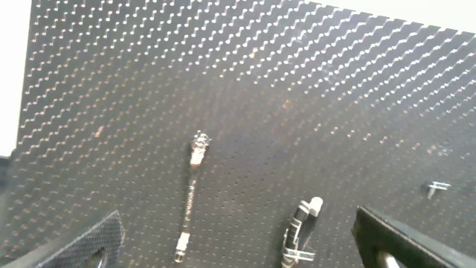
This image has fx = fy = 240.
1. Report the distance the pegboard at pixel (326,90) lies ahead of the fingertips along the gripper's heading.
28.1 cm.
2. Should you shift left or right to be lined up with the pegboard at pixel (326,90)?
Right.
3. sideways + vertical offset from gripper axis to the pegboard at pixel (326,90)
11.8 cm right, then 2.5 cm down.
